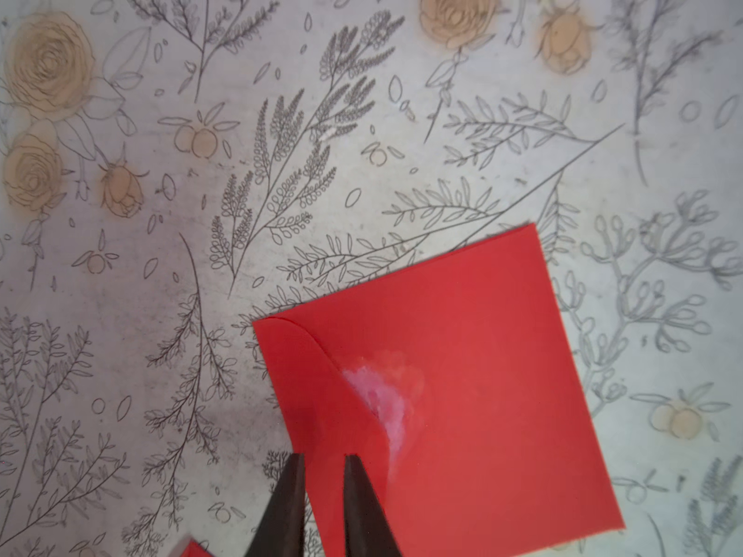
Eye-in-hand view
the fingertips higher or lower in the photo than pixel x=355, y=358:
lower
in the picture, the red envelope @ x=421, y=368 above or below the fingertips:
above
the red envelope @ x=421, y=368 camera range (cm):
11.4
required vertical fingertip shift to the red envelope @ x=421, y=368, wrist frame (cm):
up: 1.2
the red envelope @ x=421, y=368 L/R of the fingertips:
right
